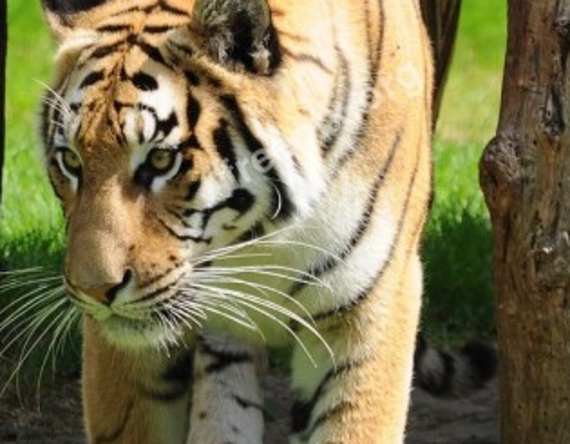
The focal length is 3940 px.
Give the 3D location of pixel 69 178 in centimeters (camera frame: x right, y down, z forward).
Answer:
(-38, -8, 693)

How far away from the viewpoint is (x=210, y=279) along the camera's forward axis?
7072 millimetres

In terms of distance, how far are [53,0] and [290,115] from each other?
70 cm

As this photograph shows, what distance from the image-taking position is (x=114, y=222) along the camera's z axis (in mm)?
6722

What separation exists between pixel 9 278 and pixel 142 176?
3993 millimetres

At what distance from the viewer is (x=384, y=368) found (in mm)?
7489

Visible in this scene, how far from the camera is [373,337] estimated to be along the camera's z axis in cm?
746

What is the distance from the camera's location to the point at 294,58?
7050mm

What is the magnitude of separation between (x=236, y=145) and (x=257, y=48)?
0.18m

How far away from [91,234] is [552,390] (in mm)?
1350

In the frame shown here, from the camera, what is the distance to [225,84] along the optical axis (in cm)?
690

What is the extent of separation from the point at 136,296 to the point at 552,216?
1174mm

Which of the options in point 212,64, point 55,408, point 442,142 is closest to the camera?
point 212,64

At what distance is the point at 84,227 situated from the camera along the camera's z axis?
22.2 feet

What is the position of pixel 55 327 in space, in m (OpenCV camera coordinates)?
(-0.62, 0.28, 10.60)

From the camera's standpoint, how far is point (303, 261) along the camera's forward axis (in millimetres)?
7232

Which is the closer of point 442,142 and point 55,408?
point 55,408

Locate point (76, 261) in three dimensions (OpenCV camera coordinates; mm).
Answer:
(-355, 68, 6736)

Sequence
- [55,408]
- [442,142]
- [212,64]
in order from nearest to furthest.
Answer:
[212,64]
[55,408]
[442,142]

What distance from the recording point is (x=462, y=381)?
9.89 m

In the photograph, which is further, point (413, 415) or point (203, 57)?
point (413, 415)

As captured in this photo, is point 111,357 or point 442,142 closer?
point 111,357

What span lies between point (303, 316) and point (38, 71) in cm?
876
